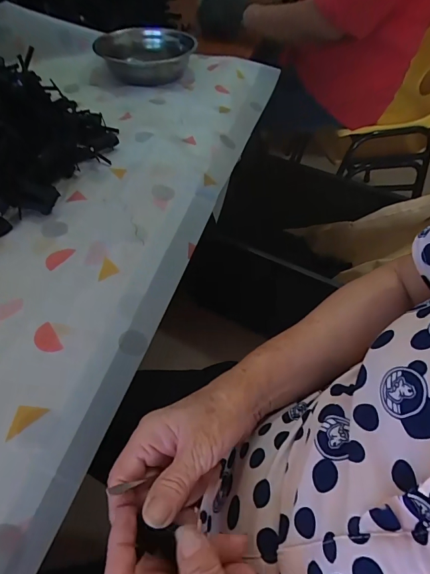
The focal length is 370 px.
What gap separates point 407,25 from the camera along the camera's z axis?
82.1 centimetres

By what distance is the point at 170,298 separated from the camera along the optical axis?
0.42 meters

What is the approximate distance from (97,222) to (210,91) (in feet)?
1.36

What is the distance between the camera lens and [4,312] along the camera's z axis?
14.98 inches

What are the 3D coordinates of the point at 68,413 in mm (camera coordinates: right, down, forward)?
(-125, 108, 315)

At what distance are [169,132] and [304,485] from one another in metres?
0.55

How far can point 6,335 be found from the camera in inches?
14.33

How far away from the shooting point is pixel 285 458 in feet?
0.90

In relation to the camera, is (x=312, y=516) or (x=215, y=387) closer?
(x=312, y=516)

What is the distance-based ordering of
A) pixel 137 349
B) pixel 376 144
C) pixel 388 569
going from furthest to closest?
pixel 376 144, pixel 137 349, pixel 388 569

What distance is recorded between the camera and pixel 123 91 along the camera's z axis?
71.1 cm

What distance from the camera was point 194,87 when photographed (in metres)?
0.75

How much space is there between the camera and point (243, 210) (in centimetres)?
110.7

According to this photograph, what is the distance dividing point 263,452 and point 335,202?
993 millimetres

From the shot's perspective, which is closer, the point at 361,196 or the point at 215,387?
the point at 215,387

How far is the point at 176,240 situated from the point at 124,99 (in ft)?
1.24

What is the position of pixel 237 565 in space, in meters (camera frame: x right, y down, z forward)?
(0.014, 0.174, 0.231)

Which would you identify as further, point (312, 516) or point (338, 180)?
point (338, 180)

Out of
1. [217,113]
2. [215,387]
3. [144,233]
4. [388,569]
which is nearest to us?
[388,569]

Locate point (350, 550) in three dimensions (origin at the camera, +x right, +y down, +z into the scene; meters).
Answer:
(0.070, 0.136, 0.192)

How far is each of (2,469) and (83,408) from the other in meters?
0.07

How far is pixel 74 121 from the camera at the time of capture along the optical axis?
1.907 ft

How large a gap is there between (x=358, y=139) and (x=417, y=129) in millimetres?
169
